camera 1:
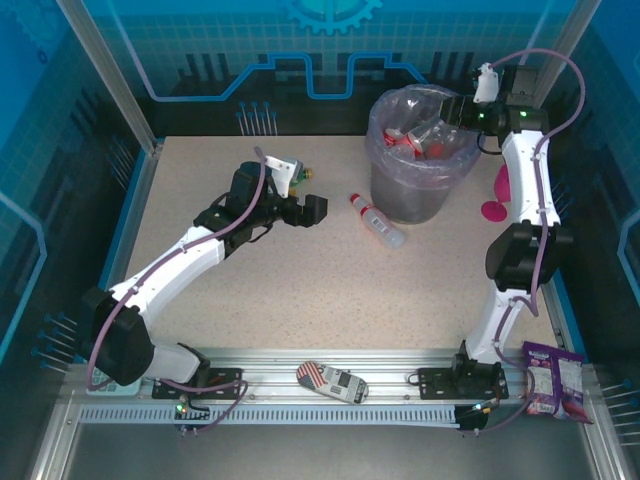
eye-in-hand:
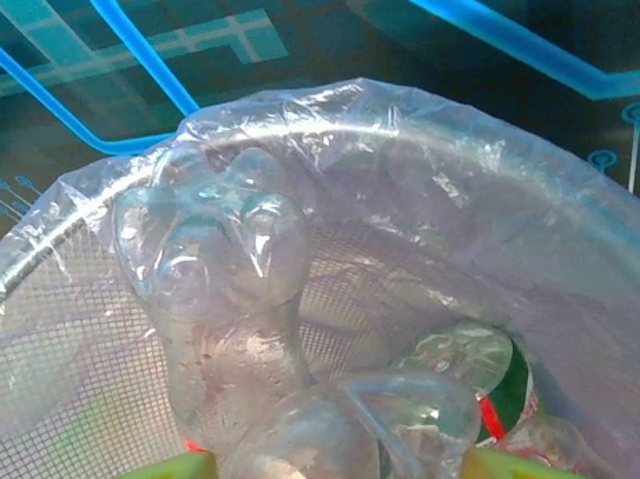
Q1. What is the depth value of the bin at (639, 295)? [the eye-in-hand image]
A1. 11.4 centimetres.

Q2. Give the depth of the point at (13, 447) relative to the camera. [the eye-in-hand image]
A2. 20.5 centimetres.

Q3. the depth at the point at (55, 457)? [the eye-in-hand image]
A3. 22.2 centimetres.

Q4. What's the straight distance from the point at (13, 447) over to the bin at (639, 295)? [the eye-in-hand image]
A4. 22.0 centimetres.

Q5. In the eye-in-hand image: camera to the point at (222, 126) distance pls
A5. 18.5 centimetres.

